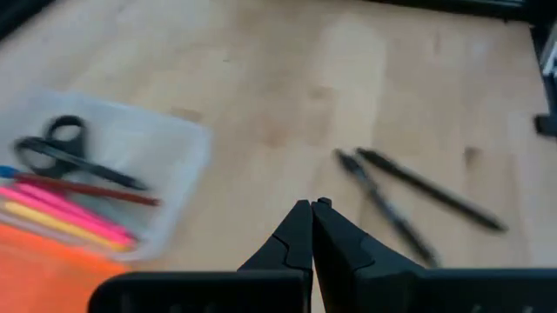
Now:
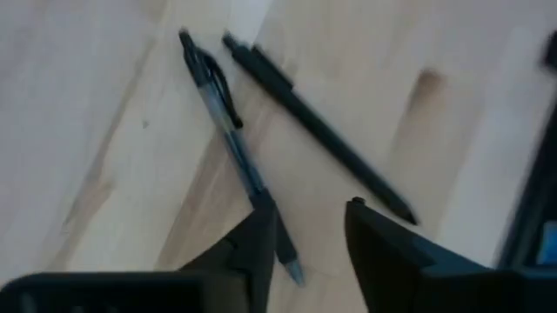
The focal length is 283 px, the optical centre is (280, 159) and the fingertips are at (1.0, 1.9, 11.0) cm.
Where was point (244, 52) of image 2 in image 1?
[370, 153]
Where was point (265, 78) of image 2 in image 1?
[382, 164]
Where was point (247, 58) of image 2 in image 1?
[372, 155]
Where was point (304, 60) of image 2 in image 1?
[398, 152]
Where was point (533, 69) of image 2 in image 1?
[533, 136]
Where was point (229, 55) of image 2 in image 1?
[361, 156]
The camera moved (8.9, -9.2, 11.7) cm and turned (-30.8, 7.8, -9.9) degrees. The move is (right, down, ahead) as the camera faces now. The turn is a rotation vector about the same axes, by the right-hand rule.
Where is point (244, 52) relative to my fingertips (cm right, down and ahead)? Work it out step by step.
Same point in image 1: (370, 153)
Lens distortion: small
With the camera's turn undone = (370, 153) rotated by (30.8, -7.8, 9.9) degrees = (353, 2)
Disparity in x = 353 − 244 = 109 px
Pixels from centre = 353 − 280 = 73 px
Depth = (focal length × move right − pixels from centre × move ahead) / disparity = (283 × 8.9 − 73 × 11.7) / 109 = (2518.7 − 854.1) / 109 = 1664.6 / 109 = 15.3 cm
Right of the camera = (x − centre x) × depth / focal length = (244 − 280) × 15.3 / 283 = -1.9 cm
Down from the camera = (y − centre y) × depth / focal length = (52 − 159) × 15.3 / 283 = -5.8 cm
Offset = (right, down, depth) − fingertips = (-1.9, -5.8, 15.3) − (1.0, 1.9, 11.0) = (-2.9, -7.7, 4.3) cm
Between the fingers? no
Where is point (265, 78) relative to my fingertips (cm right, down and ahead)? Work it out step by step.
Same point in image 1: (382, 164)
Lens distortion: small
With the camera's turn undone = (382, 164) rotated by (30.8, -7.8, 9.9) degrees = (361, 18)
Disparity in x = 361 − 265 = 96 px
Pixels from centre = 361 − 280 = 81 px
Depth = (focal length × move right − pixels from centre × move ahead) / disparity = (283 × 8.9 − 81 × 11.7) / 96 = (2518.7 − 947.7) / 96 = 1571 / 96 = 16.4 cm
Right of the camera = (x − centre x) × depth / focal length = (265 − 280) × 16.4 / 283 = -0.9 cm
Down from the camera = (y − centre y) × depth / focal length = (78 − 159) × 16.4 / 283 = -4.7 cm
Offset = (right, down, depth) − fingertips = (-0.9, -4.7, 16.4) − (1.0, 1.9, 11.0) = (-1.9, -6.6, 5.4) cm
Between the fingers? no
